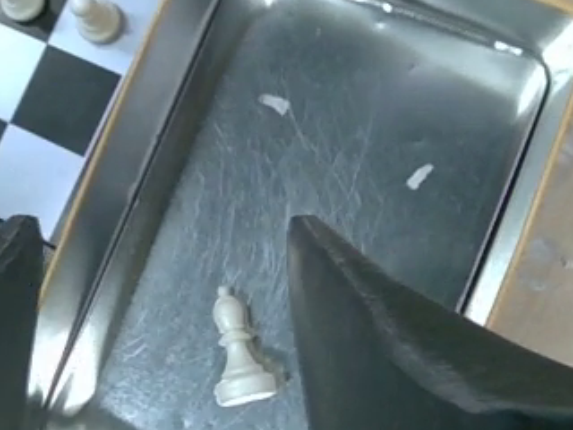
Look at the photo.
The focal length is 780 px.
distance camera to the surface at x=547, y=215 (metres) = 0.264
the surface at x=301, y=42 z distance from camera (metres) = 0.271
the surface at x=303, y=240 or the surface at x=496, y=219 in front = surface at x=303, y=240
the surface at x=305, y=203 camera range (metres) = 0.267
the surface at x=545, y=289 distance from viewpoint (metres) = 0.262
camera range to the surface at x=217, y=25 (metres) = 0.270
